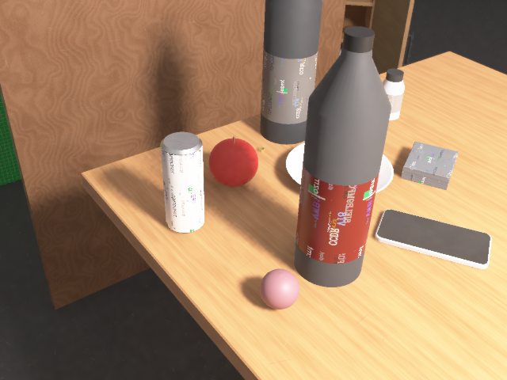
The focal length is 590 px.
Distance of the ball at (280,289) from the lens? Use a full sentence.
Answer: From the lens, the ball at (280,289) is about 669 millimetres away.
Give me the depth of the bottle at (341,165). Use a full sentence.
Answer: Along the camera's viewing axis, the bottle at (341,165) is 624 millimetres out.
What's the depth to the phone at (434,238)? Use a full sentence.
Answer: Along the camera's viewing axis, the phone at (434,238) is 799 millimetres out.
